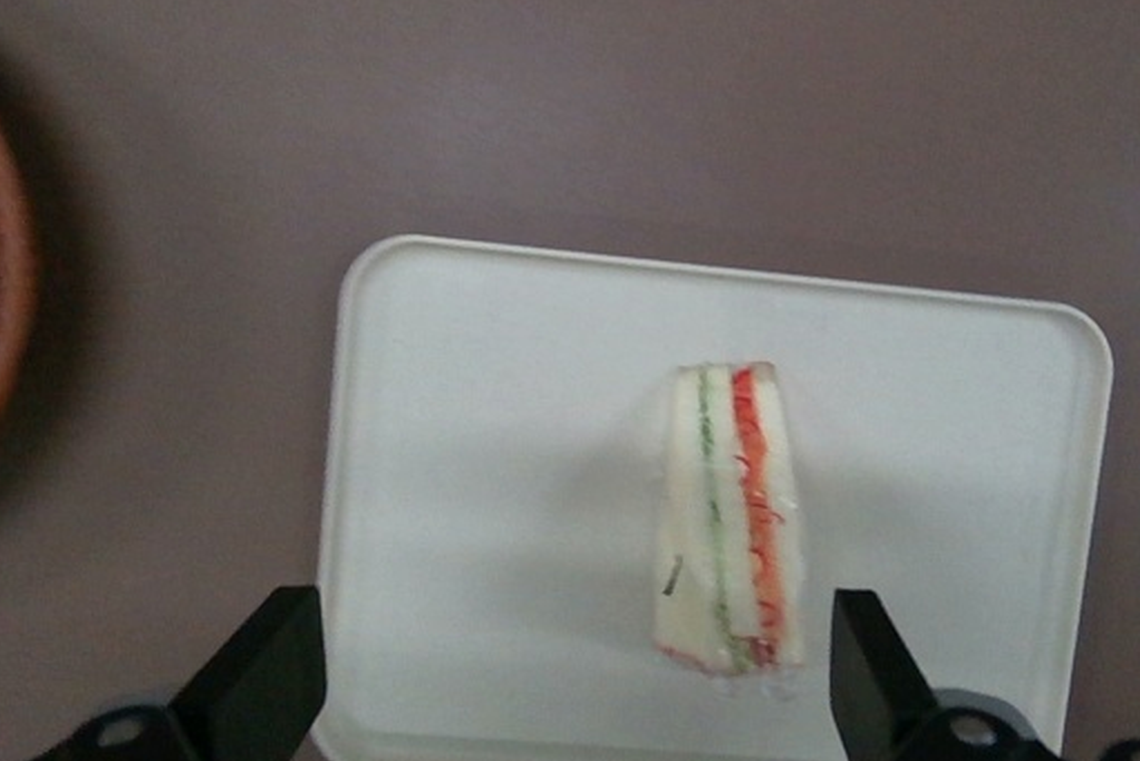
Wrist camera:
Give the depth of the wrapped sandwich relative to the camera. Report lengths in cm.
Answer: 36
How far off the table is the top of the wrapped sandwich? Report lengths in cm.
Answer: 10
